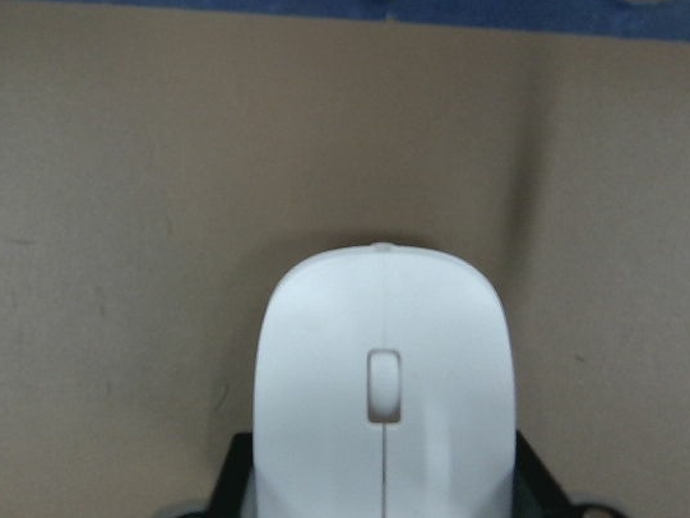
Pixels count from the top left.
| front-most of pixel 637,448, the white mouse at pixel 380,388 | The white mouse at pixel 380,388 |
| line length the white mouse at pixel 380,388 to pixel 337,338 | 1.4 centimetres |
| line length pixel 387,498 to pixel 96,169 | 10.0 centimetres |
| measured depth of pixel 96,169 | 13.9 centimetres |
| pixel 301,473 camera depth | 13.0 centimetres |
